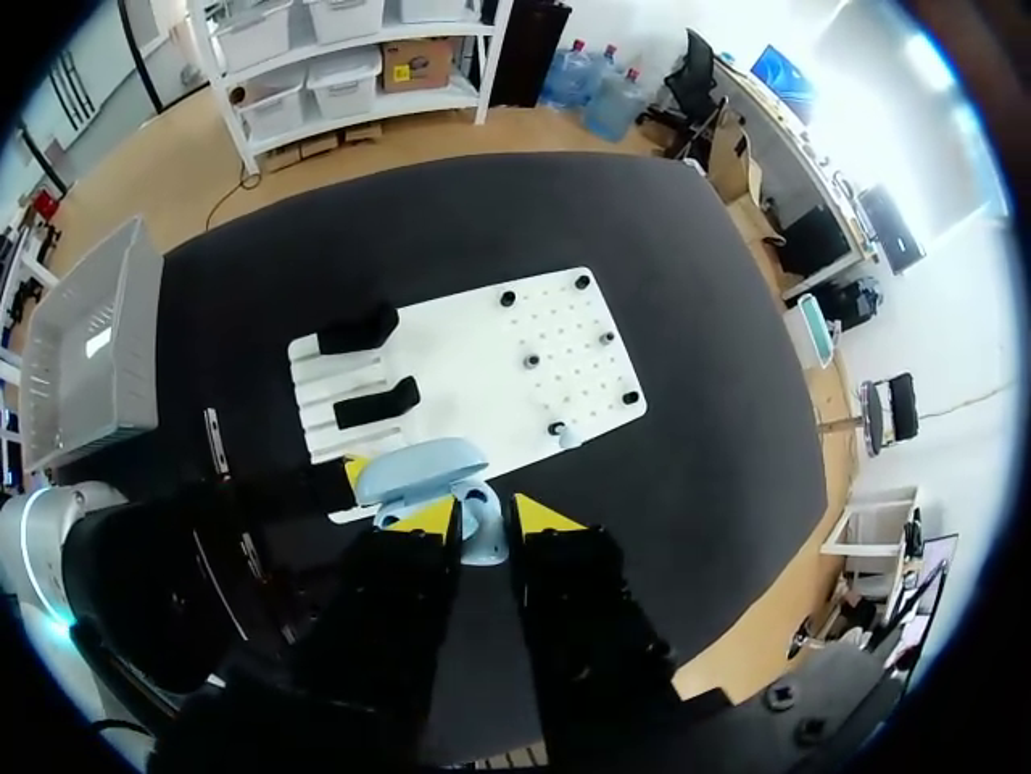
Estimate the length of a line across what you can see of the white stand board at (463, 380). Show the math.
Physical size: about 15.7 cm
Edge pixels: (441, 299), (491, 477)
Size in the image = sqrt((491 - 441)^2 + (477 - 299)^2) = 185 px
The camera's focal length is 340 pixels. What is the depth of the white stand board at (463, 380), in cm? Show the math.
Depth = focal length * physical size / size in the image = 340 * 15.7 / 185 = 28.9 cm
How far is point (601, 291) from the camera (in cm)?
33.1
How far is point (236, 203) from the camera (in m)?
1.055
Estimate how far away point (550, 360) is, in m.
0.296
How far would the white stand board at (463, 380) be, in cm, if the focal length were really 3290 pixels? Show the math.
Depth = focal length * physical size / size in the image = 3290 * 15.7 / 185 = 279.2 cm
